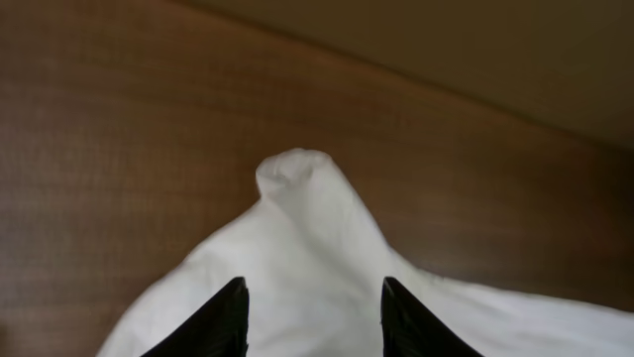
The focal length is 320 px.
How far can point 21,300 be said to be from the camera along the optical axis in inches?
6.91

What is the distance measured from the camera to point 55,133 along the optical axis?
20.7cm

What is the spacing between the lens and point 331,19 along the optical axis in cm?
29.8

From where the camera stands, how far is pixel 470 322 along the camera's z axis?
306mm

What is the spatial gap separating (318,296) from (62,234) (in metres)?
0.175

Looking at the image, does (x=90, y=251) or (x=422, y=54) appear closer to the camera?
(x=90, y=251)

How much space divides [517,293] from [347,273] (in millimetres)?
215

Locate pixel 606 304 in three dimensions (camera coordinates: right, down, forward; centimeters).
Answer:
(37.4, 16.3, 41.3)

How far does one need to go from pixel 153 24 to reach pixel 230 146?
0.393 feet

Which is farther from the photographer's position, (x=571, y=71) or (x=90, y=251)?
(x=571, y=71)

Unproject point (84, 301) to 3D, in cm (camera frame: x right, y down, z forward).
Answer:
(-13.7, 7.2, 18.7)

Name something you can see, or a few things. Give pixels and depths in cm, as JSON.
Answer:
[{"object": "shirt", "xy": [307, 218], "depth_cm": 26.6}]

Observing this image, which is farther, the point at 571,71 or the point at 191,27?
the point at 571,71

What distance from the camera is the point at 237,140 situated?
26.1 cm

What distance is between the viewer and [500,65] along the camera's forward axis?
1.182 feet

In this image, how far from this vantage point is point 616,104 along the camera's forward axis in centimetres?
43.9

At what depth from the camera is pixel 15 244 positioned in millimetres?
182

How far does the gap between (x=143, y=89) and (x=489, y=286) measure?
14.57 inches
